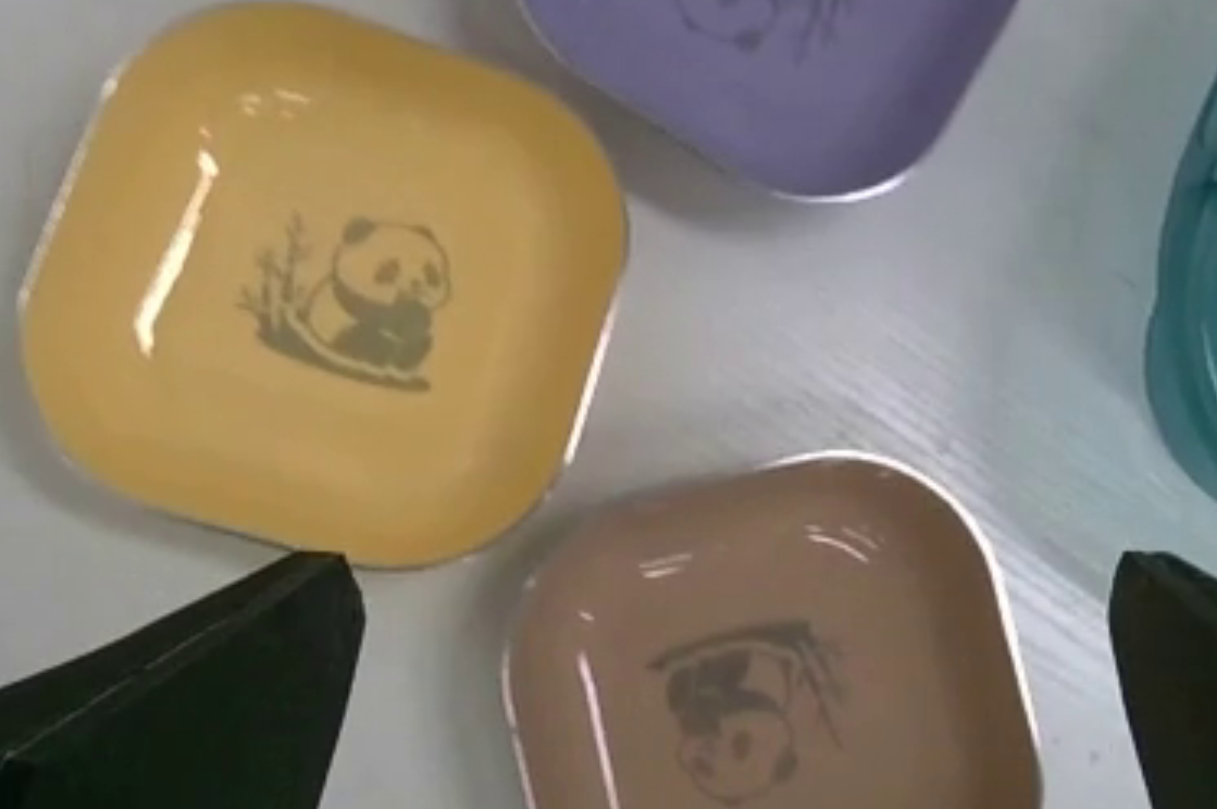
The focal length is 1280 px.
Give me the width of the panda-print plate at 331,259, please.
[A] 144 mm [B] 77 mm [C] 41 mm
A
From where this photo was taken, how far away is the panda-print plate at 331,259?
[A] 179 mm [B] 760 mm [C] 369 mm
C
